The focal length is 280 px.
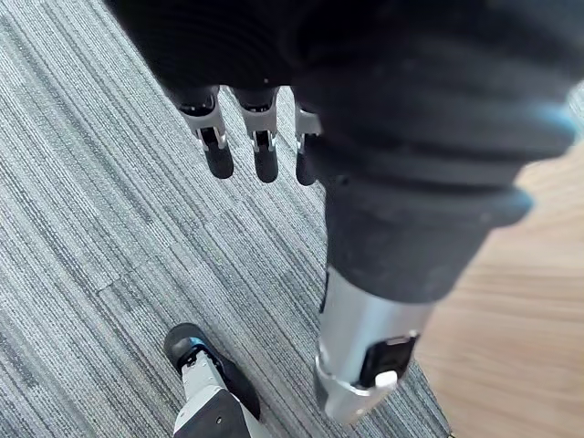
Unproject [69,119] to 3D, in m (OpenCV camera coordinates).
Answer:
(-0.383, -0.178, 0.458)

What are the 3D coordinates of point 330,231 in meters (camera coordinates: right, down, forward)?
(0.006, 0.001, 0.053)

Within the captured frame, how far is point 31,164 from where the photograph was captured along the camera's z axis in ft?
1.42

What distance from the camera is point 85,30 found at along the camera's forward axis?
0.50 meters

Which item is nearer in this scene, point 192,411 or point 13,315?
point 192,411

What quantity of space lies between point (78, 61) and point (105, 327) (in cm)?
45.5

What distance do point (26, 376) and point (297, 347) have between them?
1.294 feet

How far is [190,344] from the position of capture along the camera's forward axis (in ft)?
1.33

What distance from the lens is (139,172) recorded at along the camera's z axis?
1.545ft

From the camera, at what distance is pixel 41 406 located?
15.14 inches

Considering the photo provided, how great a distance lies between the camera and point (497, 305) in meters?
0.29

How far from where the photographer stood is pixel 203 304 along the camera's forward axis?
457mm

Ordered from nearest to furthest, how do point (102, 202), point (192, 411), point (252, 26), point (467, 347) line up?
point (252, 26)
point (192, 411)
point (467, 347)
point (102, 202)

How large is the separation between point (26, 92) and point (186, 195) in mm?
302

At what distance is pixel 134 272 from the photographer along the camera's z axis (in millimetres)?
445

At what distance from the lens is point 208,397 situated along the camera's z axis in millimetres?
288

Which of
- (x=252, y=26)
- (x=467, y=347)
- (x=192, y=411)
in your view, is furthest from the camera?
(x=467, y=347)

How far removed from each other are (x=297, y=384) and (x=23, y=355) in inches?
16.04

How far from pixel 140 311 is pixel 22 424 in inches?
8.08

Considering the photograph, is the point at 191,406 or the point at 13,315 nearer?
the point at 191,406

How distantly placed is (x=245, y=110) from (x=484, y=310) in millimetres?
329

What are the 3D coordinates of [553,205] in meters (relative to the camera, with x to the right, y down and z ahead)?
(0.198, -0.017, 0.217)

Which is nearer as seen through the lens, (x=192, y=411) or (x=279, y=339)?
(x=192, y=411)
